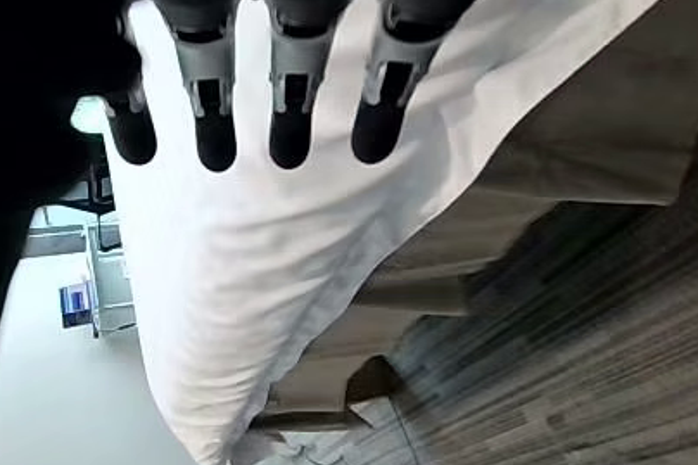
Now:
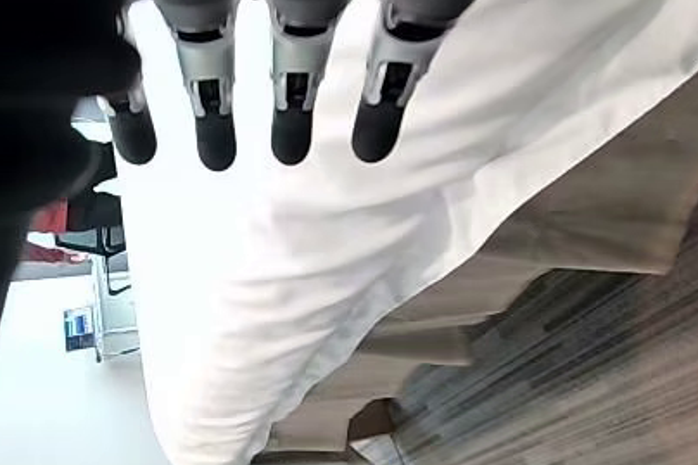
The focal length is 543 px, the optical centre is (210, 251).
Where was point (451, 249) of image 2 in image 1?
[450, 178]
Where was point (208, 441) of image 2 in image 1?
[206, 403]
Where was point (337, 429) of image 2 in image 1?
[336, 389]
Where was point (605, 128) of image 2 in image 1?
[614, 21]
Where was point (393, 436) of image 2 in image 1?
[391, 397]
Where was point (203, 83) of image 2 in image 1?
on the gripper
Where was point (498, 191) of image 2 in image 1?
[500, 100]
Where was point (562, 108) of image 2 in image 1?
[567, 3]
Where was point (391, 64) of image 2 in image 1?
on the gripper
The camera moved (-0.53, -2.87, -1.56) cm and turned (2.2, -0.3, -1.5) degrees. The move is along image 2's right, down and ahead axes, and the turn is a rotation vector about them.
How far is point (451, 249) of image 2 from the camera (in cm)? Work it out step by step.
Match in image 1: (450, 178)
Lens distortion: small
With the camera's turn undone = (450, 178) rotated by (-2.2, 0.3, 1.5) degrees = (454, 205)
Parallax in y = 205 - 249 = -44 px
Pixels from centre = 205 - 251 = -46 px
Depth = (focal length × move down - pixels from centre × move ahead) / parallax = (543 × (-2.87) - (-46) × (-1.56)) / (-44) = (-1558.41 - 71.76) / (-44) = -1630.17 / (-44) = 37.0 cm
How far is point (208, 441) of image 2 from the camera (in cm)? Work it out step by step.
Match in image 1: (206, 403)
Lens distortion: small
With the camera's turn undone = (206, 403) rotated by (-2.2, 0.3, 1.5) degrees = (205, 426)
Parallax in y = 426 - 441 = -15 px
Pixels from centre = 426 - 251 = 175 px
Depth = (focal length × move down - pixels from centre × move ahead) / parallax = (543 × (-2.87) - 175 × (-1.56)) / (-15) = (-1558.41 - (-273)) / (-15) = -1285.41 / (-15) = 85.7 cm
